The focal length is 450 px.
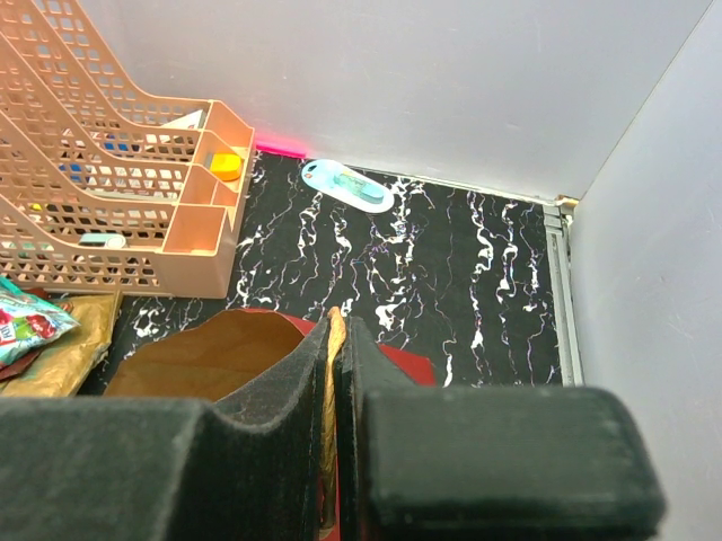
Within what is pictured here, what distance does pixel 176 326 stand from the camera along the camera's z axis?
1.809 feet

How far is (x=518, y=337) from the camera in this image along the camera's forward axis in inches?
23.26

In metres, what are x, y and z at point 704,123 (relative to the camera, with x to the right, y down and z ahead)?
(0.385, -0.170, 0.493)

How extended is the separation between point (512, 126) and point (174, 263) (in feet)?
1.779

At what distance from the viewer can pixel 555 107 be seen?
0.667 meters

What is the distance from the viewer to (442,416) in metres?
0.034

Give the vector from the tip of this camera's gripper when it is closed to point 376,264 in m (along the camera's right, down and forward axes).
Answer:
(0.029, -0.032, 0.496)

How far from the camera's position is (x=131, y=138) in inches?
26.22

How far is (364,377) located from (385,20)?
0.649 m

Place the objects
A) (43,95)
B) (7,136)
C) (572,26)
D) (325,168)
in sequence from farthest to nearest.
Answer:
(325,168), (572,26), (43,95), (7,136)

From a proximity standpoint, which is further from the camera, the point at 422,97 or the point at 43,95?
the point at 422,97

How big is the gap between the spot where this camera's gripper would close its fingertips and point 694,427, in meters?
0.405

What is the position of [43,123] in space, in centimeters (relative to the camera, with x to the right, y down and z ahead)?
(-39.7, -18.9, 54.7)

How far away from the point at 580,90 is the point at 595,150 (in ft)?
0.357

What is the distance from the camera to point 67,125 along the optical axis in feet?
1.806

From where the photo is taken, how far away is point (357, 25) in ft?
2.063

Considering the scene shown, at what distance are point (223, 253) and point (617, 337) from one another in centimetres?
50.0

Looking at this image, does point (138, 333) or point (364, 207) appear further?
point (364, 207)

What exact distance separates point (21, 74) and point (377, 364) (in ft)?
2.002

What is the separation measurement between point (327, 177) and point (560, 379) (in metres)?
0.468

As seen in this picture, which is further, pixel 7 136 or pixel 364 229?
pixel 364 229

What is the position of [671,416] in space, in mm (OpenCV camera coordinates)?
(296, 135, 418)

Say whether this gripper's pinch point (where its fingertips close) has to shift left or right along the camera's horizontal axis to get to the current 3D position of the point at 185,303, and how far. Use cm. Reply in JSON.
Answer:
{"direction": "left", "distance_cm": 22.0}

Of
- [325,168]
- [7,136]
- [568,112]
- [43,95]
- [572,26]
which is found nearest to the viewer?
[7,136]

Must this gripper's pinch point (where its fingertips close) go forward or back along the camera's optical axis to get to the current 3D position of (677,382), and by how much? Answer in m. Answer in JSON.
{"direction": "forward", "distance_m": 0.272}

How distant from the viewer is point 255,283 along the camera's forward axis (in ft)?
1.979

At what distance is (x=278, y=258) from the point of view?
0.633 meters
